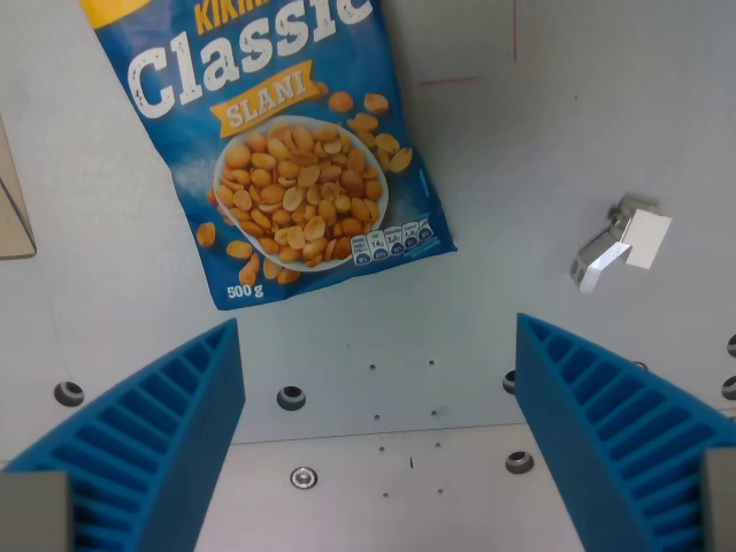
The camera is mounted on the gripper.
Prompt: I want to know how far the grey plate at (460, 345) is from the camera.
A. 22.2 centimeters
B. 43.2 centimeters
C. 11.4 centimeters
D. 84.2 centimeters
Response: B

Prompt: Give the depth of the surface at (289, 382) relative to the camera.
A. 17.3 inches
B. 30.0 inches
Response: A

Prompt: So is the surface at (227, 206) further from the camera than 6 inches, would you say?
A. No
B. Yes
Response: B

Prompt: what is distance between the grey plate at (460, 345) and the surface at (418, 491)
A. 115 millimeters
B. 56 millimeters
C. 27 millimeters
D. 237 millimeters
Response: A

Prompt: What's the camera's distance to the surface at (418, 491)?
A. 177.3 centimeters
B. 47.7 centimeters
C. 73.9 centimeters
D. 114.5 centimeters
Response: B

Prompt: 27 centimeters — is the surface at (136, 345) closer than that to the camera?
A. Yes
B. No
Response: B

